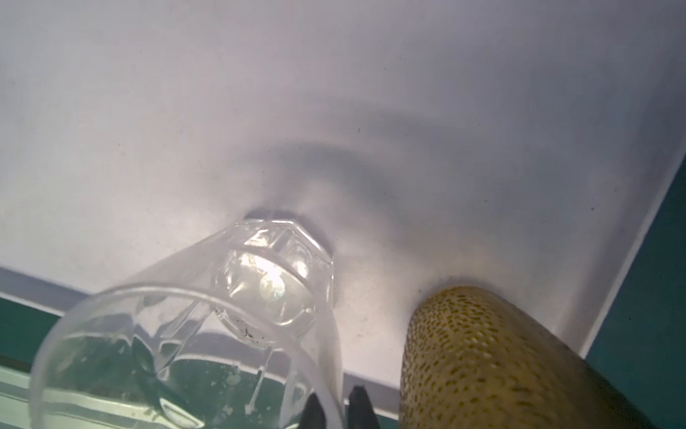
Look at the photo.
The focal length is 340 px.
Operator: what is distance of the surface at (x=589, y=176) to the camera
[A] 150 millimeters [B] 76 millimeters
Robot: A
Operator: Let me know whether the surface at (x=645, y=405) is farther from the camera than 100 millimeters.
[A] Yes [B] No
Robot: A
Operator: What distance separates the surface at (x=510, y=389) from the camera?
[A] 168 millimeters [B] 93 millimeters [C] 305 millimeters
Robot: B
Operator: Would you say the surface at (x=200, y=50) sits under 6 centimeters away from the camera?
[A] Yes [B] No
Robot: B
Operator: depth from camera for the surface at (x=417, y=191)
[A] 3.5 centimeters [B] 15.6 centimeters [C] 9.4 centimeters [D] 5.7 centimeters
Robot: B
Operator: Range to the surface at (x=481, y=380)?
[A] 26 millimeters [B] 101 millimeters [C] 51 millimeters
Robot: B
